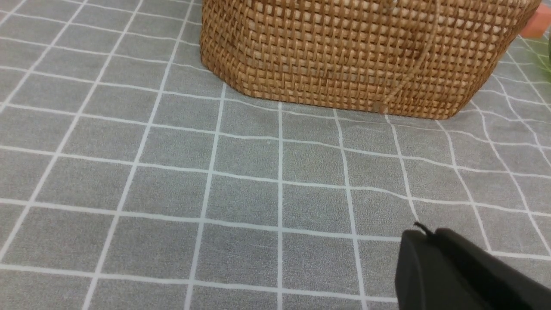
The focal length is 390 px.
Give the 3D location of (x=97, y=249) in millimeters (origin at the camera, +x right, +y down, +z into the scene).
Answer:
(-96, 48, 209)

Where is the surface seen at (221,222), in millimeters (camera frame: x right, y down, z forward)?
(-34, 38, 236)

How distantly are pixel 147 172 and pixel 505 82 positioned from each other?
395 millimetres

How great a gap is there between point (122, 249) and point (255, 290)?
7.5 centimetres

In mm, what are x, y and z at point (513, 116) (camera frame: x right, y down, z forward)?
(233, -43, 388)

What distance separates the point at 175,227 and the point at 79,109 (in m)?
0.120

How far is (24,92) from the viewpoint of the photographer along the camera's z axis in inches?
10.88

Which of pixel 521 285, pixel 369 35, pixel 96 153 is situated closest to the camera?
pixel 521 285

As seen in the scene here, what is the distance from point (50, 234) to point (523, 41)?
58.9 centimetres

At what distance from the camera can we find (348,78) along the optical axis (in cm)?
31.7

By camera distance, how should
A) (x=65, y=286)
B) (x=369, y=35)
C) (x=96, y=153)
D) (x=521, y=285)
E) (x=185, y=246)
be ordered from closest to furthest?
(x=521, y=285), (x=65, y=286), (x=185, y=246), (x=96, y=153), (x=369, y=35)

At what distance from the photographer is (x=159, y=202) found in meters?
0.236

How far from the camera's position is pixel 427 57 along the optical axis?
30.5 centimetres

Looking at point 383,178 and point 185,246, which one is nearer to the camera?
point 185,246

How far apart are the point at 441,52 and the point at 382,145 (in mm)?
84

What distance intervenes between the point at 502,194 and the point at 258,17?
0.230 metres

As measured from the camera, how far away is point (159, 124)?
283mm

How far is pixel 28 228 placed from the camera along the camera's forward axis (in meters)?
0.208

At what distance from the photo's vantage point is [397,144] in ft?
1.060

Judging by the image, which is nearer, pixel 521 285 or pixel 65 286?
pixel 521 285

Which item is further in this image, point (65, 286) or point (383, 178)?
point (383, 178)

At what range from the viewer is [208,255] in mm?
219

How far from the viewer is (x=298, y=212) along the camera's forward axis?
0.254 m
